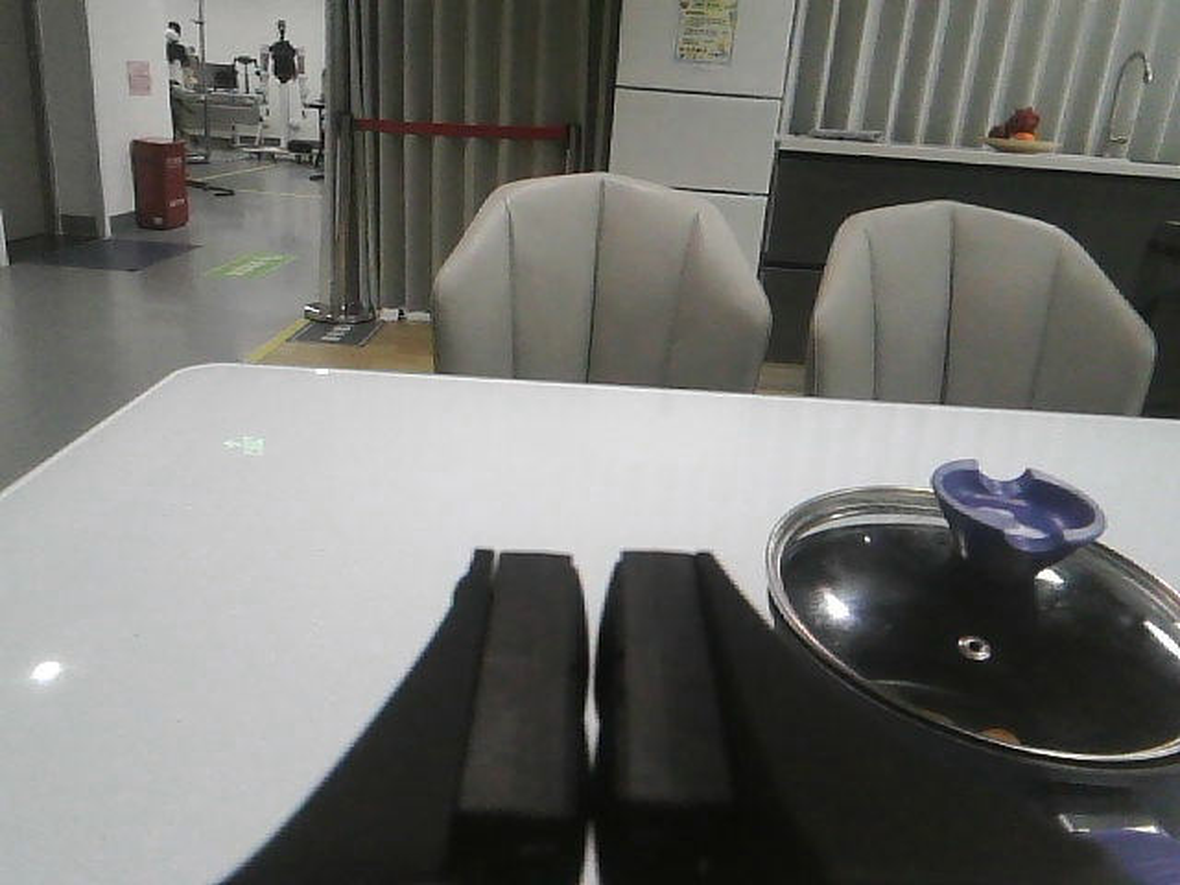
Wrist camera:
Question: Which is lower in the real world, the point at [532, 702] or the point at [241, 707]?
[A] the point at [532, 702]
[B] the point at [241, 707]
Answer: [B]

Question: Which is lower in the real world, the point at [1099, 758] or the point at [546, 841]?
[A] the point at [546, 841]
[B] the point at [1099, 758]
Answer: [B]

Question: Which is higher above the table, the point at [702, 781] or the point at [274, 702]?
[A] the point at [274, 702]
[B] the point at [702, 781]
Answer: [B]

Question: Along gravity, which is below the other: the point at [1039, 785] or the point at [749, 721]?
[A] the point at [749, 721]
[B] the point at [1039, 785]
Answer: [B]

